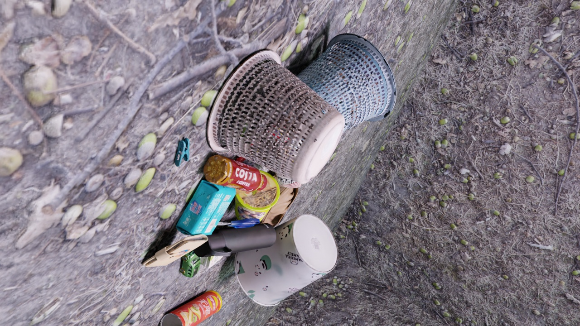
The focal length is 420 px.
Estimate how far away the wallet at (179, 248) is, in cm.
84.6
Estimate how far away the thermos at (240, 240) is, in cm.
104.9
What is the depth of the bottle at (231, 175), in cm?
87.9
